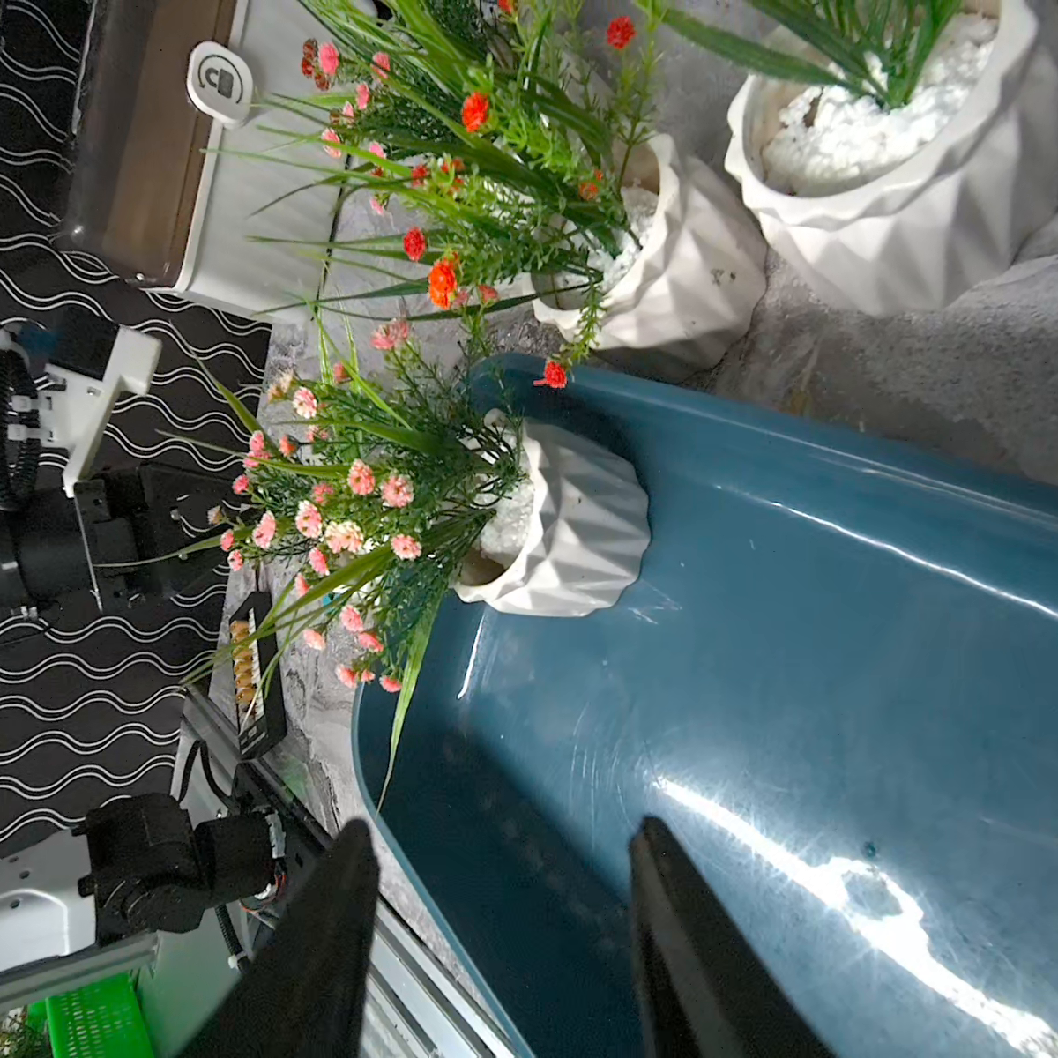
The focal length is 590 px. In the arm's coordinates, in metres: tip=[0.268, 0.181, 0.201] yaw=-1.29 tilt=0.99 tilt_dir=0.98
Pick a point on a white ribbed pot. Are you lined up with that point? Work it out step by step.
White ribbed pot: at (892, 244)
Where the gripper would land, going straight down: (854, 751)
Offset right in the picture ≈ 0.044 m
Offset up in the picture ≈ 0.153 m
Picture right, in the arm's axes = (cos(yaw), sin(yaw)) = (cos(-1.29), sin(-1.29)) = (0.277, -0.961)
Picture up, in the arm's axes = (-sin(yaw), cos(yaw)) = (0.961, 0.277)
Move = offset right × picture right + offset up × picture up = 0.044 × (0.277, -0.961) + 0.153 × (0.961, 0.277) = (0.159, 0.000) m
Goal = tip + move = (0.268, 0.181) + (0.159, 0.000) = (0.427, 0.181) m
Length of the move = √(0.159² + 0.000²) = 0.159 m
Lined up (within 0.02 m)? 0.159 ≥ 0.02, so no
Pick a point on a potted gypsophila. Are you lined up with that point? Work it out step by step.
Potted gypsophila: at (939, 185)
Where the gripper would land, going straight down: (854, 751)
Offset right in the picture ≈ 0.059 m
Offset up in the picture ≈ 0.157 m
Picture right, in the arm's axes = (cos(yaw), sin(yaw)) = (cos(-1.29), sin(-1.29)) = (0.277, -0.961)
Picture up, in the arm's axes = (-sin(yaw), cos(yaw)) = (0.961, 0.277)
Move = offset right × picture right + offset up × picture up = 0.059 × (0.277, -0.961) + 0.157 × (0.961, 0.277) = (0.167, -0.013) m
Goal = tip + move = (0.268, 0.181) + (0.167, -0.013) = (0.435, 0.168) m
Length of the move = √(0.167² + (-0.013)²) = 0.168 m
Lined up (within 0.02 m)? 0.168 ≥ 0.02, so no
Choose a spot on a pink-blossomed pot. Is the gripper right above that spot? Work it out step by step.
Pink-blossomed pot: at (574, 567)
Where the gripper would land, going straight down: (854, 751)
Offset right in the picture ≈ -0.093 m
Offset up in the picture ≈ 0.070 m
Picture right, in the arm's axes = (cos(yaw), sin(yaw)) = (cos(-1.29), sin(-1.29)) = (0.277, -0.961)
Picture up, in the arm's axes = (-sin(yaw), cos(yaw)) = (0.961, 0.277)
Move = offset right × picture right + offset up × picture up = -0.093 × (0.277, -0.961) + 0.070 × (0.961, 0.277) = (0.042, 0.109) m
Goal = tip + move = (0.268, 0.181) + (0.042, 0.109) = (0.310, 0.290) m
Length of the move = √(0.042² + 0.109²) = 0.117 m
Lined up (within 0.02 m)? 0.117 ≥ 0.02, so no
